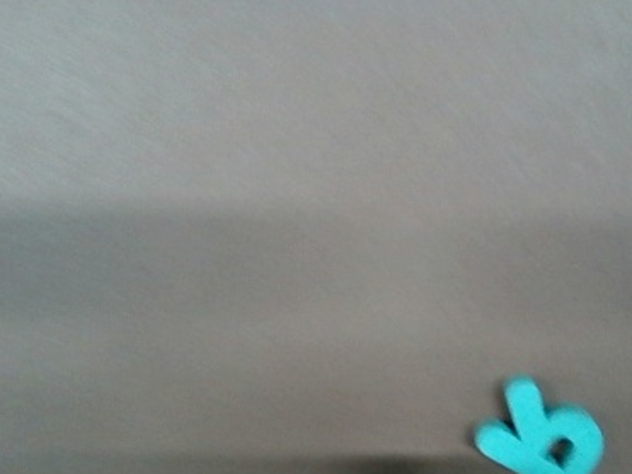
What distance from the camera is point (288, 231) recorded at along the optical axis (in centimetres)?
18.9

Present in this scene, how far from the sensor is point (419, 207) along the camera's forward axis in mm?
184

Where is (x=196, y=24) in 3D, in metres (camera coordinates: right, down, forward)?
(-0.031, -0.055, 0.187)

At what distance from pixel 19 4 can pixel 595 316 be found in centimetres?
17.8

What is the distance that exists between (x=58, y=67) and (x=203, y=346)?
0.08m

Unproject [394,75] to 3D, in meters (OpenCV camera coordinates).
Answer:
(0.021, -0.043, 0.181)

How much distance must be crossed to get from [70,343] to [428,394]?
105mm

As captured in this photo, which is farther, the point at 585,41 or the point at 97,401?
the point at 97,401

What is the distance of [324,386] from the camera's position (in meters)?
0.19

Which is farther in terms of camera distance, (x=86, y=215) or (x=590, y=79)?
(x=86, y=215)

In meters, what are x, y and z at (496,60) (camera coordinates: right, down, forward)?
(0.049, -0.047, 0.178)

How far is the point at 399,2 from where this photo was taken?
0.589ft

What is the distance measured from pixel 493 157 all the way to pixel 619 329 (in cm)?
6.2

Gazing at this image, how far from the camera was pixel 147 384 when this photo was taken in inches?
7.84

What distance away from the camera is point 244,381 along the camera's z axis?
19.6 cm

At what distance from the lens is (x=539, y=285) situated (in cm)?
18.2

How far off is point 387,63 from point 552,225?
63 mm

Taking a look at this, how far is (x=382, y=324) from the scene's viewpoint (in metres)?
0.19

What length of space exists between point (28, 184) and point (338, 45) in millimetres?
94

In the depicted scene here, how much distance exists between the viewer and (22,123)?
0.20 metres
